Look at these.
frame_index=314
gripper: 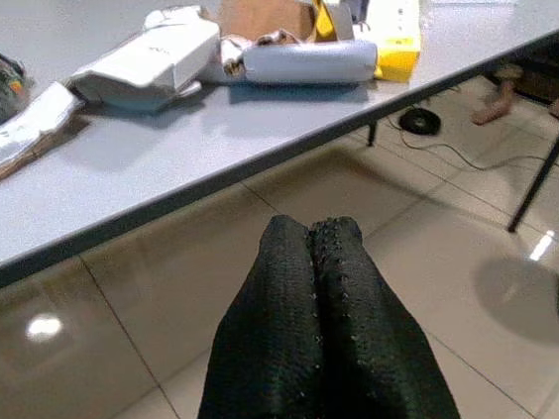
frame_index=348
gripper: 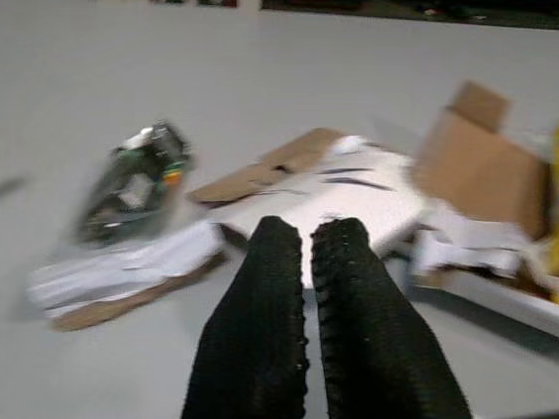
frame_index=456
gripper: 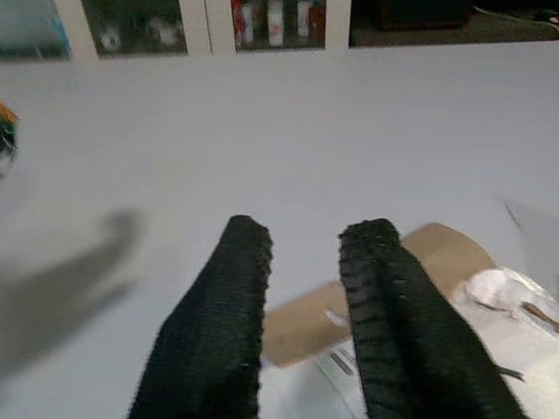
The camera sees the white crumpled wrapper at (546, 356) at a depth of 14.7 cm.
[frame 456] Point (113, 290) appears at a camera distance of 24.2 cm.
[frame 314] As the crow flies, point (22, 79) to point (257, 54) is 20.3 cm.
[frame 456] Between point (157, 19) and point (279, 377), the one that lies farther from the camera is point (157, 19).
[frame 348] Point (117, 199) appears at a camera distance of 22.8 cm.
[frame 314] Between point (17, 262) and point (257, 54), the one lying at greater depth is point (257, 54).
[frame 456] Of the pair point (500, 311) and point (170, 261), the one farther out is point (170, 261).
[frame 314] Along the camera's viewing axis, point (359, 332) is 6.0 cm out.
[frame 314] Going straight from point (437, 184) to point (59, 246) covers 120.2 cm.
